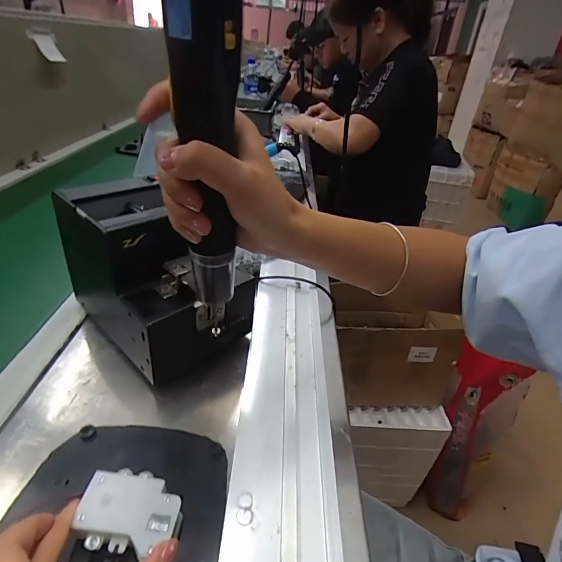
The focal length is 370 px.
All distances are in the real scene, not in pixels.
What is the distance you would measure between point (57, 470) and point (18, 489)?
25 mm

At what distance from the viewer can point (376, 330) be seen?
77.1 cm

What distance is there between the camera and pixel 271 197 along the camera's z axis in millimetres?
246

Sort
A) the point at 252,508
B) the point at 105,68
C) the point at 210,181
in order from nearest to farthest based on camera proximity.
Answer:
the point at 210,181 → the point at 252,508 → the point at 105,68

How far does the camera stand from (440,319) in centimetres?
75.1

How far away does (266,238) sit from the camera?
268mm

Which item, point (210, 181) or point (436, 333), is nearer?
point (210, 181)

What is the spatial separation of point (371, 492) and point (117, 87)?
1371 millimetres

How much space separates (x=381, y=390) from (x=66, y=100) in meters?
1.058

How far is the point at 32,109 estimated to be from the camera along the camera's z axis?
0.930 m

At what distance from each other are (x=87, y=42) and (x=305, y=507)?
4.152 feet

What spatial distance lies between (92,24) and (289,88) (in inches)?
37.81

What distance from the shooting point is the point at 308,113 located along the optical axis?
1.282 meters

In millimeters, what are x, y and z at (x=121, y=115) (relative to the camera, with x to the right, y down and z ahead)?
(-531, -551, 1248)

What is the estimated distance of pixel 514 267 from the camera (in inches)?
10.88

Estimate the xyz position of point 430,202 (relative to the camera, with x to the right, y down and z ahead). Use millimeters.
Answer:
(752, -393, 1878)

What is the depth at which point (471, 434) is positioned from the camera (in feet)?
3.049

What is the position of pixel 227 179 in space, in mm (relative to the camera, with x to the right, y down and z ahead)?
(-32, -61, 224)

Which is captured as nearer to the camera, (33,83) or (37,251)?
(37,251)

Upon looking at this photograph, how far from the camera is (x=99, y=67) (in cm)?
110.3

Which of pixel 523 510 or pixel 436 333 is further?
pixel 523 510

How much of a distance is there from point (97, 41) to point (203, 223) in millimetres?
1099

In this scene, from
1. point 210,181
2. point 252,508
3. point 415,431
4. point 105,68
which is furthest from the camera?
point 105,68
